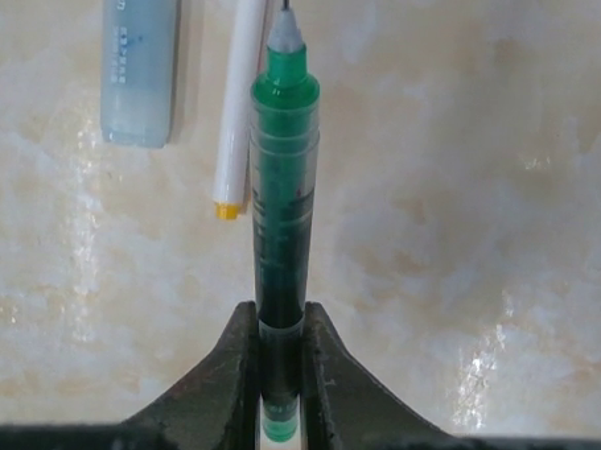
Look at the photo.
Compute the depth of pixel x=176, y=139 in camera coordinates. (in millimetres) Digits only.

196

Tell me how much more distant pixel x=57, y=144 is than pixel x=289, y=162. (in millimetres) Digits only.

127

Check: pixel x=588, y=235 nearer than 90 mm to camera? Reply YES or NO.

NO

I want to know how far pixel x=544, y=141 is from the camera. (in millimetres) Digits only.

166

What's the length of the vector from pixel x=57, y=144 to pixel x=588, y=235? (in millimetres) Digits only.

182

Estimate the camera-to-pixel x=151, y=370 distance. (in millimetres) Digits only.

218

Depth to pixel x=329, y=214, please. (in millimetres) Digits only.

187

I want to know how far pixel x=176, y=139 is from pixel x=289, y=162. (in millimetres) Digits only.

123

